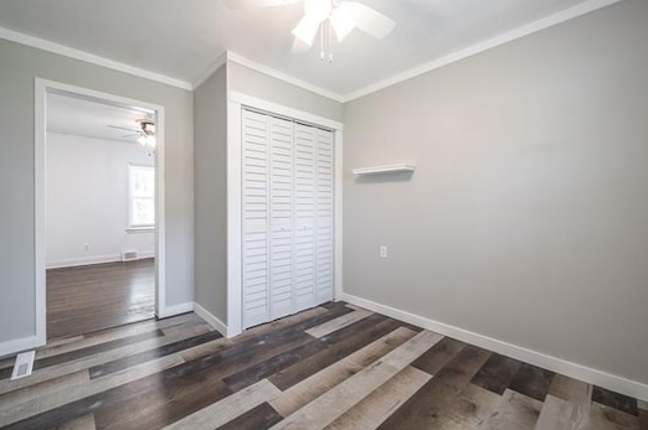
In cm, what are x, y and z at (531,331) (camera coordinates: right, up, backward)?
(148, -84, -221)

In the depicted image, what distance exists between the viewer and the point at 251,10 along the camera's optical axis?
186cm

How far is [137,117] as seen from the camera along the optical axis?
4.20 metres

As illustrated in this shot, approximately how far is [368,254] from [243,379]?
1.79 m

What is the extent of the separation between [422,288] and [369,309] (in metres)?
0.69

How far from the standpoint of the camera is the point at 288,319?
2.87 meters

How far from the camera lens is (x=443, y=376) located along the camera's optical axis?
79.8 inches

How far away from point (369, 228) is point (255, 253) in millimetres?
1267

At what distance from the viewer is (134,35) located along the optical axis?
2.06 meters

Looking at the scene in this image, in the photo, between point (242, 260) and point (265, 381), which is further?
point (242, 260)

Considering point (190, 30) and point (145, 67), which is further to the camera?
point (145, 67)

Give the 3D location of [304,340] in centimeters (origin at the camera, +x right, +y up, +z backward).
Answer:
(-18, -106, -245)

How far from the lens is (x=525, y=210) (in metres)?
2.22

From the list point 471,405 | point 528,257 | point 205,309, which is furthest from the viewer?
point 205,309

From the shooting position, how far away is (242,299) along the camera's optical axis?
8.35ft

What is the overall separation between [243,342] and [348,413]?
1.09 meters

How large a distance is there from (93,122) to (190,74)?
2.93m

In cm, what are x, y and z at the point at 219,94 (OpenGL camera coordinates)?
(-96, 109, -250)

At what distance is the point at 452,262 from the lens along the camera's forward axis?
2.58 metres

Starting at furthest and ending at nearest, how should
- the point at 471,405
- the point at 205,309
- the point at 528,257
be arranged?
1. the point at 205,309
2. the point at 528,257
3. the point at 471,405

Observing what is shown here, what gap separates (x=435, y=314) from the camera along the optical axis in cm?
270

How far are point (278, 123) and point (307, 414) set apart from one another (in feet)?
7.79
